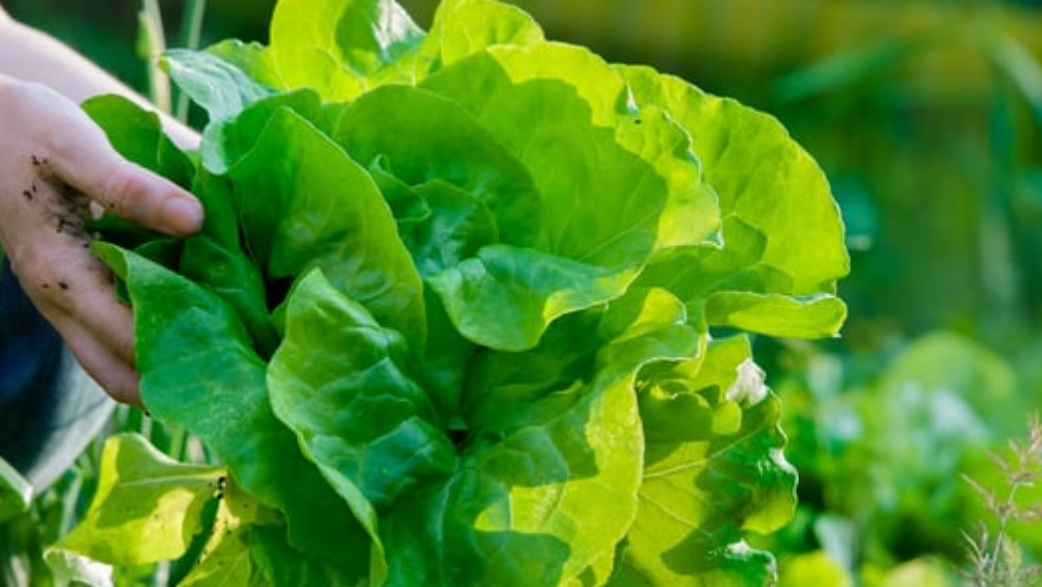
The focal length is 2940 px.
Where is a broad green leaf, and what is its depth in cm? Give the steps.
Pixel: (230, 406)
Edge pixels: (126, 258), (358, 570)
Size in pixels = √((358 − 126)² + (570 − 258)²) = 389 px
Actual size ≈ 16.2 cm
Distance from the camera = focal length × actual size / size in pixels = 2940 × 16.2 / 389 = 122.4 cm
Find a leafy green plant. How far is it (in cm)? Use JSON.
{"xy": [476, 350], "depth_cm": 127.5}
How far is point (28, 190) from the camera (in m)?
1.289
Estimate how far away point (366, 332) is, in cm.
122.4
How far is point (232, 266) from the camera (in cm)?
127.1
